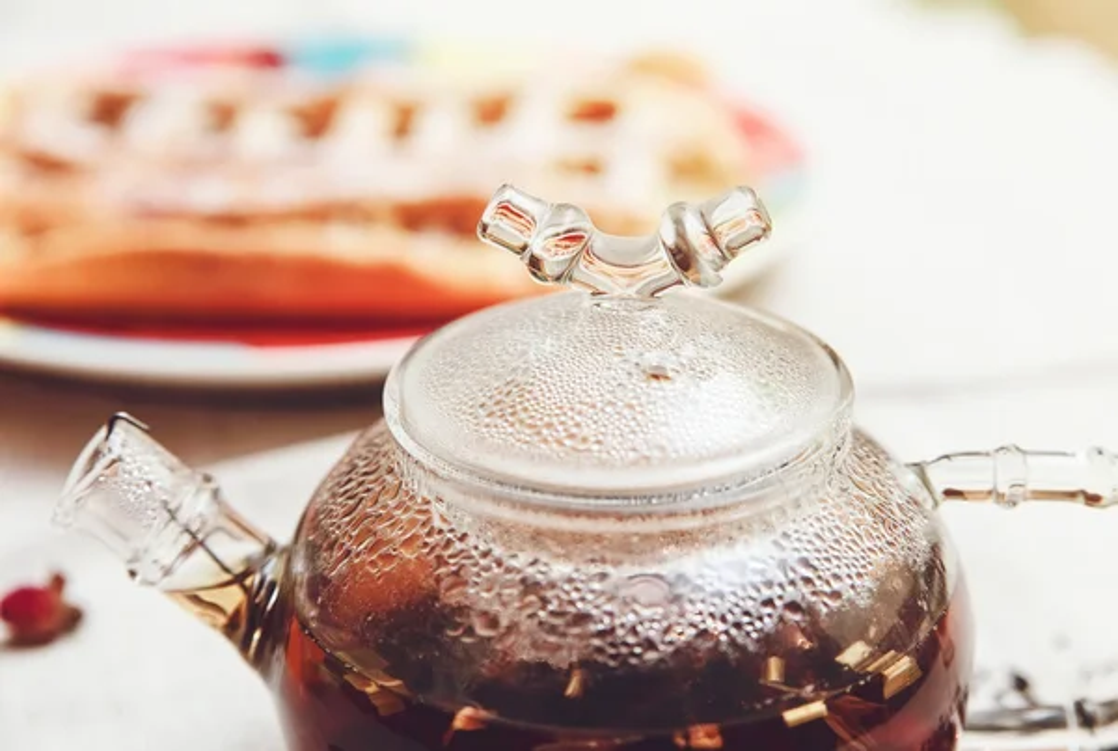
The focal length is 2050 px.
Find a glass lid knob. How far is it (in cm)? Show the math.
Pixel: (627, 256)
Endpoints: (477, 233), (764, 237)
Apparent size = sqrt((764 - 477)**2 + (237 - 233)**2) = 287 px
Actual size ~ 4.4 cm
Distance from the camera = focal length * actual size / apparent size = 2050 * 4.4 / 287 = 31.4 cm
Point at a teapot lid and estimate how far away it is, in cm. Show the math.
Pixel: (619, 366)
Endpoints: (392, 373), (835, 358)
Apparent size = sqrt((835 - 392)**2 + (373 - 358)**2) = 443 px
Actual size ~ 6.8 cm
Distance from the camera = focal length * actual size / apparent size = 2050 * 6.8 / 443 = 31.5 cm
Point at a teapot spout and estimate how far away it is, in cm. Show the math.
Pixel: (174, 532)
Endpoints: (84, 450), (269, 619)
Apparent size = sqrt((269 - 84)**2 + (619 - 450)**2) = 251 px
Actual size ~ 4.1 cm
Distance from the camera = focal length * actual size / apparent size = 2050 * 4.1 / 251 = 33.5 cm
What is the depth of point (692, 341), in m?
0.324
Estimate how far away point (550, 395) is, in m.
0.314
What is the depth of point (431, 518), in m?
0.319
